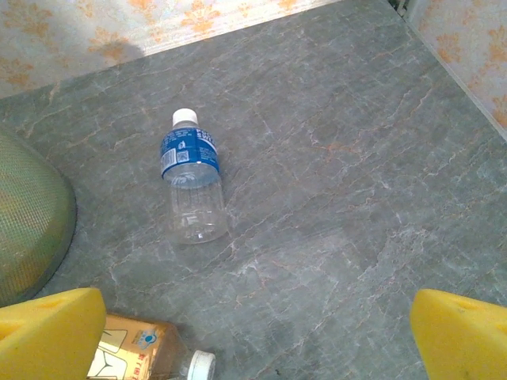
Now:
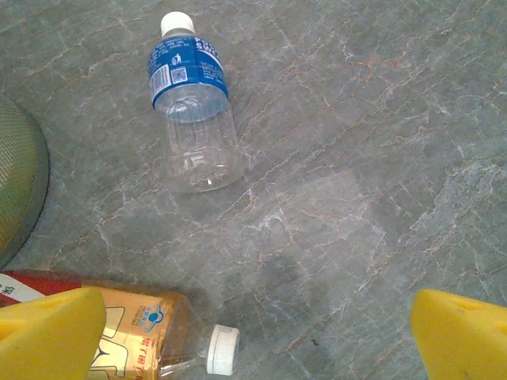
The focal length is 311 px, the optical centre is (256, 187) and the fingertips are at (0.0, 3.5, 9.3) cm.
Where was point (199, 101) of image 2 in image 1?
[196, 175]
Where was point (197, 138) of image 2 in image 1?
[192, 203]
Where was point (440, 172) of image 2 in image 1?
[383, 234]
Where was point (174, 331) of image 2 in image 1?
[164, 351]
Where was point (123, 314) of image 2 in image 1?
[126, 335]
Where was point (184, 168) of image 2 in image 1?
[182, 224]
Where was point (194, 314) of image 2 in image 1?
[181, 342]
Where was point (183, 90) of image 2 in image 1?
[185, 167]
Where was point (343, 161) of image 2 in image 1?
[306, 223]
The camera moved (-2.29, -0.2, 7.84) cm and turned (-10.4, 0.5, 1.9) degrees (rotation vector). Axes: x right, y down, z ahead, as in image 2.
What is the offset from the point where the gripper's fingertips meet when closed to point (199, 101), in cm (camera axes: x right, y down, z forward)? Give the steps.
Match in image 1: (196, 175)
Lens distortion: small, but the point shifts too little to triangulate reliably
Estimated depth ≈ 23.5 cm
Right of the camera = (x - centre x) * depth / focal length = (199 - 256) * 23.5 / 311 = -4.3 cm
Down from the camera = (y - centre y) * depth / focal length = (101 - 187) * 23.5 / 311 = -6.5 cm
From the fingertips = (right, down, depth) - fingertips = (-4.3, -6.5, 23.5) - (0.0, 3.5, 9.3) = (-4.3, -10.0, 14.2) cm
If I closed now, would that point be between the fingertips? no
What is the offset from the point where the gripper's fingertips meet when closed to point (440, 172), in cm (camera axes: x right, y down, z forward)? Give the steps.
Match in image 1: (383, 234)
Lens distortion: small
Without the rotation = (383, 234) rotated by (10.4, -0.5, -1.9) degrees = (379, 173)
Parallax in x = 379 - 440 = -61 px
Pixels from centre = 379 - 256 = 123 px
Depth = (focal length * move right - pixels from centre * move ahead) / parallax = (311 * (-2.29) - 123 * 7.84) / (-61) = (-712.19 - 964.32) / (-61) = -1676.51 / (-61) = 27.5 cm
Right of the camera ≈ 16.5 cm
Down from the camera ≈ -1.4 cm
From the fingertips = (right, down, depth) - fingertips = (16.5, -1.4, 27.5) - (0.0, 3.5, 9.3) = (16.5, -4.9, 18.2) cm
If I closed now, would that point be between the fingertips? no
